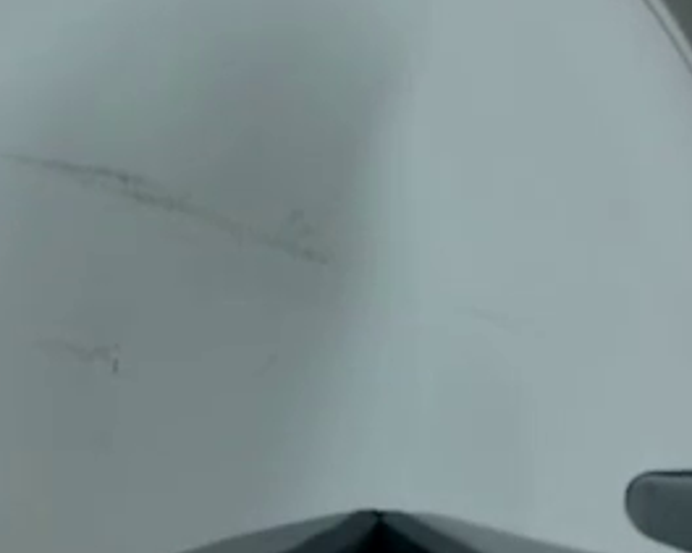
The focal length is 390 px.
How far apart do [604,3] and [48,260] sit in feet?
3.190

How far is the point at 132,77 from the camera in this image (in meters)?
0.212

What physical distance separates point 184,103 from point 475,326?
26.6 cm

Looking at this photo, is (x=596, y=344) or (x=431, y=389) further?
(x=596, y=344)

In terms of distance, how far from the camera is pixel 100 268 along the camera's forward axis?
0.191m

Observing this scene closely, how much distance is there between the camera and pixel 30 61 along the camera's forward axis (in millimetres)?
184

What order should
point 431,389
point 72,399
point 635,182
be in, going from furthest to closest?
point 635,182 → point 431,389 → point 72,399

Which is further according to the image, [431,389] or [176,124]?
[431,389]

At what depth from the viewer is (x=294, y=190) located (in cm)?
25.3

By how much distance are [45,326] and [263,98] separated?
0.188 metres

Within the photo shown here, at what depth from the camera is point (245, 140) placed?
0.241 metres

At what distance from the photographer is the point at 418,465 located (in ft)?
0.871

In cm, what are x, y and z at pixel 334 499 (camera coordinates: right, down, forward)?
(-0.9, 14.4, 23.1)

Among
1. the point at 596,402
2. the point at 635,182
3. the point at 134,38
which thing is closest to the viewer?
the point at 134,38

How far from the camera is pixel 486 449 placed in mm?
300

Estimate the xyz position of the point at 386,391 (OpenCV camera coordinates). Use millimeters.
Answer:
(28, 79, 262)

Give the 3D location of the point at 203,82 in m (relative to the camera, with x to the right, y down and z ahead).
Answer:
(-0.090, -0.123, 0.233)

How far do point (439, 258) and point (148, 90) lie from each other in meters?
0.231

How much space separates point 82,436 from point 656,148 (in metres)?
0.923

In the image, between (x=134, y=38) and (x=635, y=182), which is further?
(x=635, y=182)

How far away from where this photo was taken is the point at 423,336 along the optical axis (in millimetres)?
285

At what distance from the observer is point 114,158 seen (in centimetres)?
20.2

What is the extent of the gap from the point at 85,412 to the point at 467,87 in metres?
0.395
